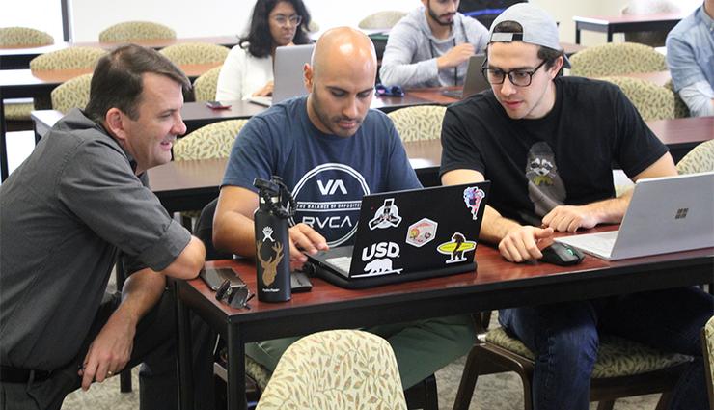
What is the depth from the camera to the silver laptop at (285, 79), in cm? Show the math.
Opposite edges: (302, 45), (268, 106)
Actual size across the line of sight ≈ 26.6 cm
Size in pixels = √((302 - 268)² + (106 - 45)²) = 70 px
Focal length ≈ 1060 px
Depth = focal length · actual size / size in pixels = 1060 · 26.6 / 70 = 402.8 cm
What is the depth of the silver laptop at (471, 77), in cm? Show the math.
Opposite edges: (484, 54), (450, 96)
Actual size across the line of sight ≈ 19.5 cm
Size in pixels = √((484 - 450)² + (96 - 54)²) = 54 px
Depth = focal length · actual size / size in pixels = 1060 · 19.5 / 54 = 382.8 cm
